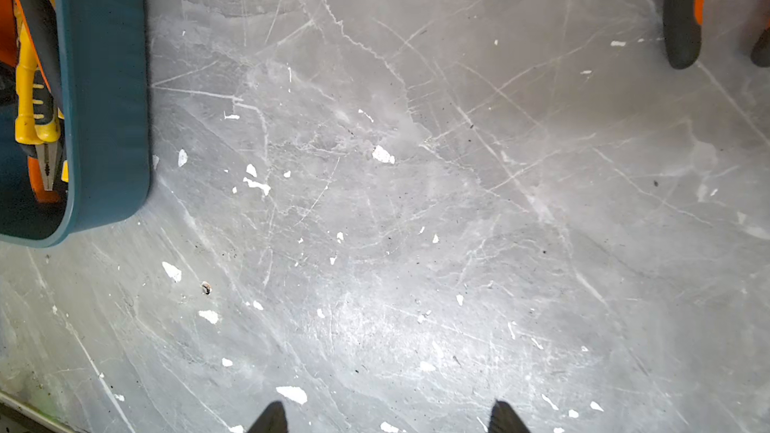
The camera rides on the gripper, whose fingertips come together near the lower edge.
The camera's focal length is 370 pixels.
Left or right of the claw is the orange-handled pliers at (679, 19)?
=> right
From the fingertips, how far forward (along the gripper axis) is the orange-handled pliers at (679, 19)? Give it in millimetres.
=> 117
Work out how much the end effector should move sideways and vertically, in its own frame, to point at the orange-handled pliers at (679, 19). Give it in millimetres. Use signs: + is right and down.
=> [129, -87]
